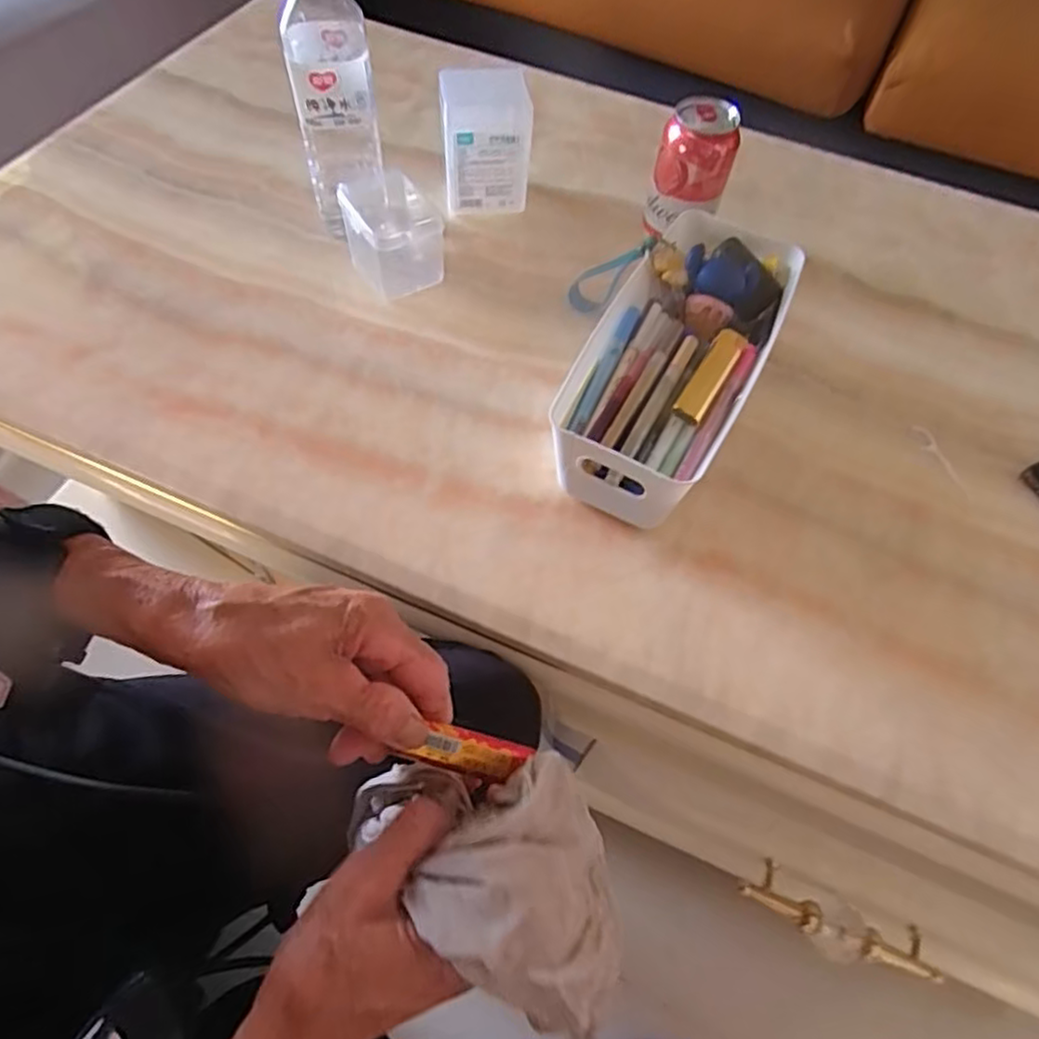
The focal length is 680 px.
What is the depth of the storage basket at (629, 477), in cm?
50.3
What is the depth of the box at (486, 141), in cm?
61.4
